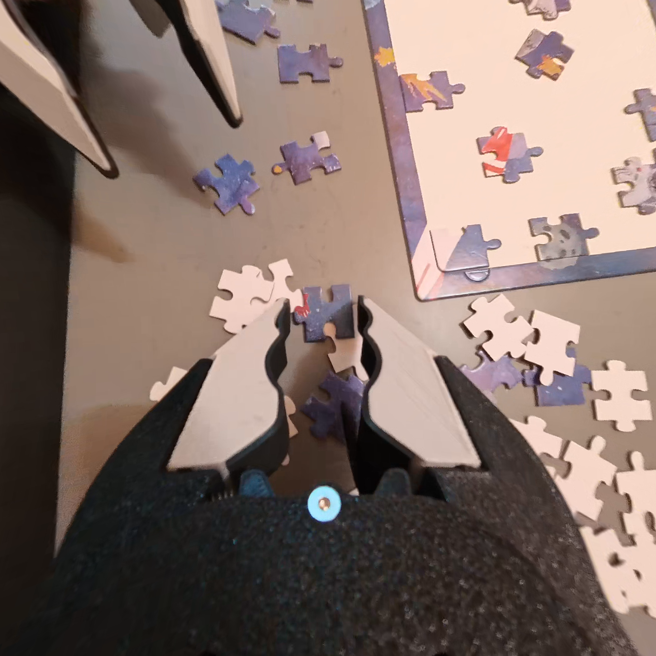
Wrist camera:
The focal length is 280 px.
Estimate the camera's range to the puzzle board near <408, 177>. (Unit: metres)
0.173
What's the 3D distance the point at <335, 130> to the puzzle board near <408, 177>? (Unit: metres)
0.057
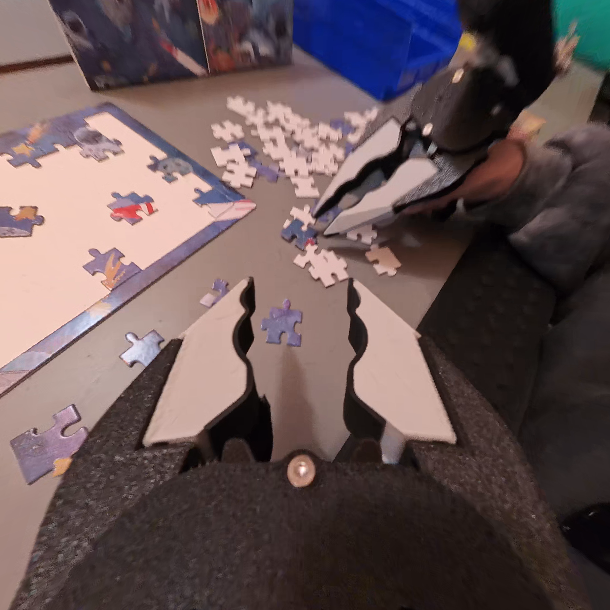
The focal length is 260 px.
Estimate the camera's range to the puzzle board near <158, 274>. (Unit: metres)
0.207
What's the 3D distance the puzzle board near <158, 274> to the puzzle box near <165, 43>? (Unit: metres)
0.305
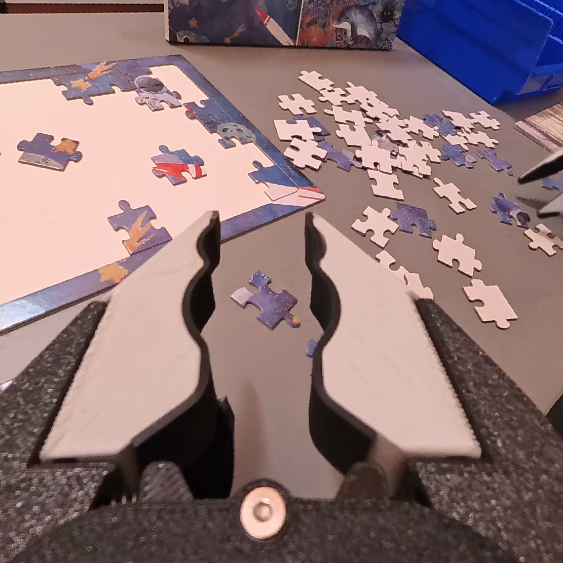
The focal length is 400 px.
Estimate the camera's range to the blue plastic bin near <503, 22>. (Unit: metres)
0.440
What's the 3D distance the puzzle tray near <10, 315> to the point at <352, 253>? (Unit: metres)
0.169
